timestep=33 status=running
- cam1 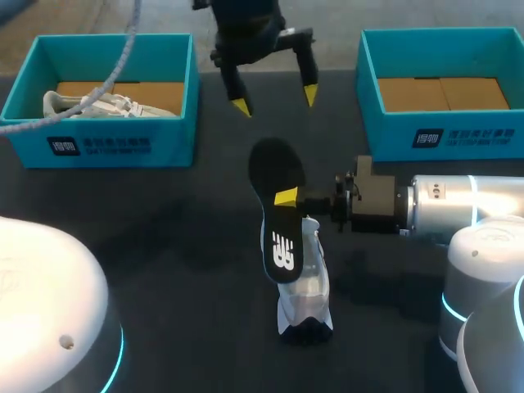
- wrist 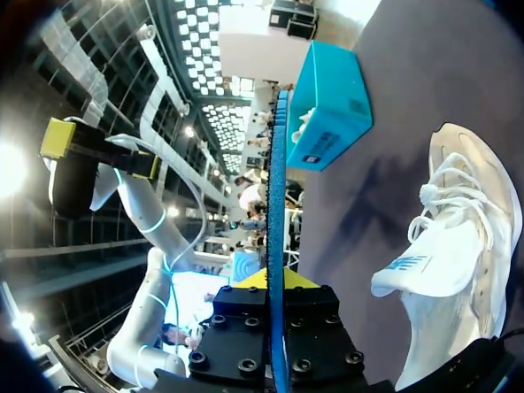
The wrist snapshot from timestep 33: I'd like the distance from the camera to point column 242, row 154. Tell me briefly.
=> The camera is 7.75 metres from point column 242, row 154.
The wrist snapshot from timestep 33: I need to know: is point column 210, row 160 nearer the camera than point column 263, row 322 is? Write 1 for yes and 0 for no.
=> 0
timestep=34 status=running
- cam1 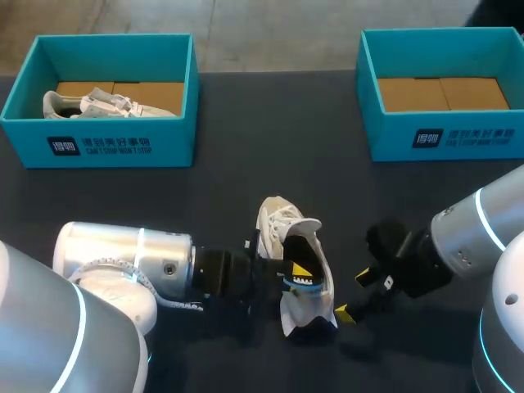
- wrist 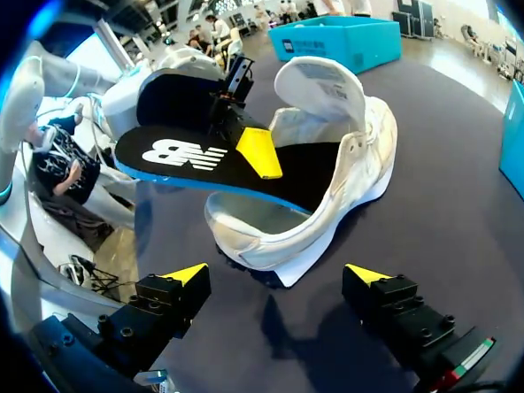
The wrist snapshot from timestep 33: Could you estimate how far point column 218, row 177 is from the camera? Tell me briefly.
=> 8.22 metres.
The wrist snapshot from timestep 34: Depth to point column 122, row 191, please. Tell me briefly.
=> The camera is 1.35 metres from point column 122, row 191.
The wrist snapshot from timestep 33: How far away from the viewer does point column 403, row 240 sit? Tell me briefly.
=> Depth: 0.23 metres.
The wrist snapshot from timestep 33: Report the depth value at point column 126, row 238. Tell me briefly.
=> It's roughly 5.14 metres from the lens.
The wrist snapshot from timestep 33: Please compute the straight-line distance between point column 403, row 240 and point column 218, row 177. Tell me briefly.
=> About 8.34 metres, straight-line.
